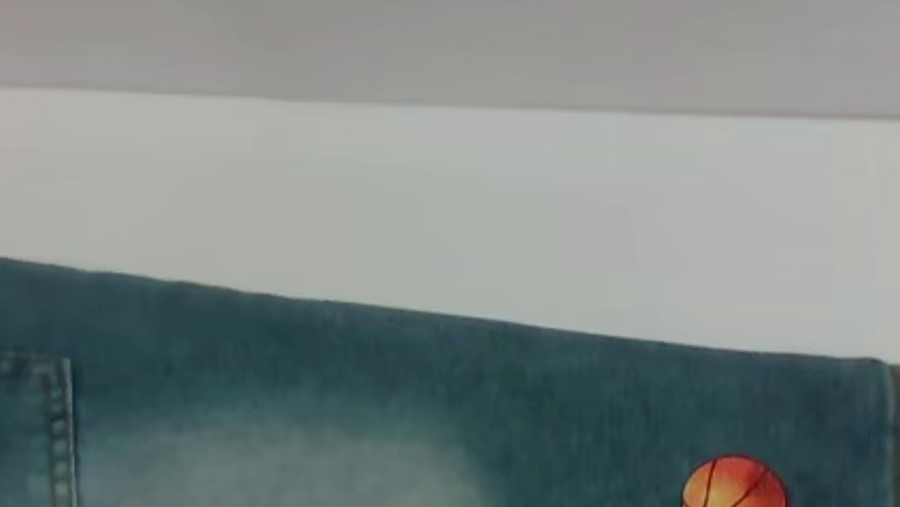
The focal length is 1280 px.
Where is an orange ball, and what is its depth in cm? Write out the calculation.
Position in the image: (735, 503)
Edges: (684, 500), (786, 500)
Size in the image = 786 - 684 = 102 px
Physical size: about 2.6 cm
Distance = focal length * physical size / size in the image = 1280 * 2.6 / 102 = 32.6 cm
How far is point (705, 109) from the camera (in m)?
0.446
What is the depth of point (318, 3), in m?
0.444
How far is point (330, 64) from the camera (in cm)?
46.6
